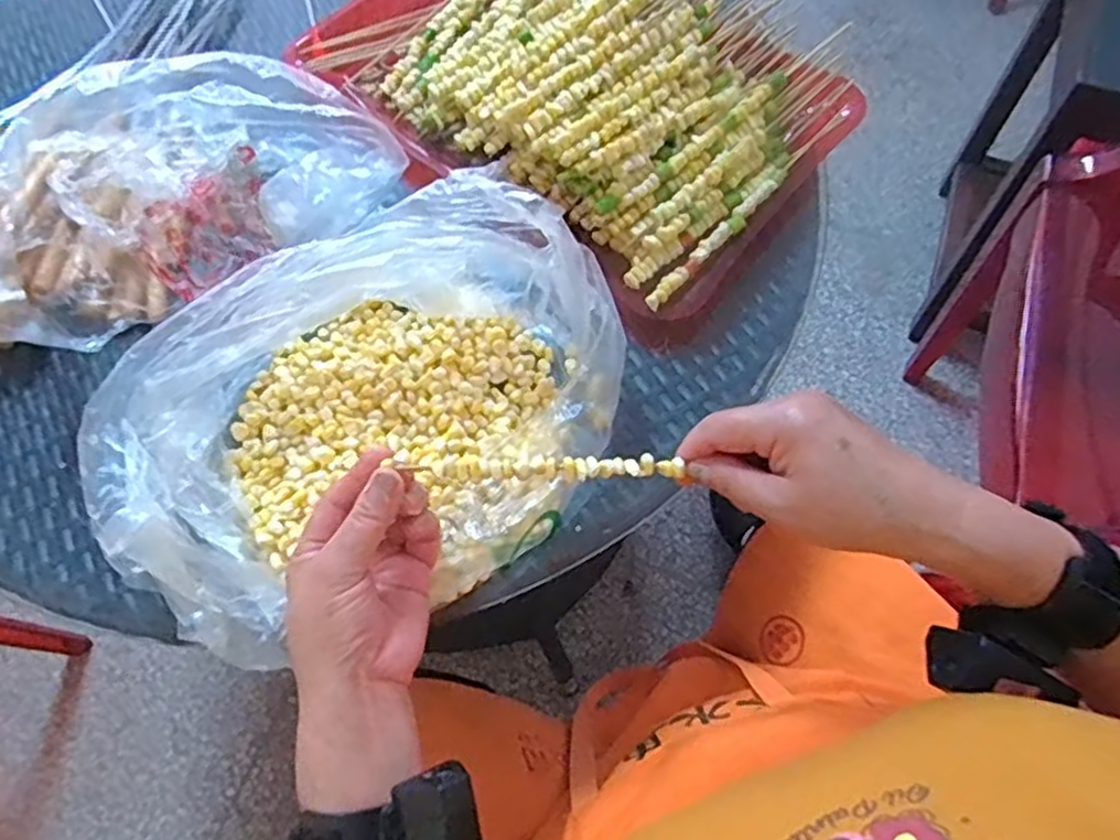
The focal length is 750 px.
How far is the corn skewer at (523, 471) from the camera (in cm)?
38.4
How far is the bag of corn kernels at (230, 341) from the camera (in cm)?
43.7
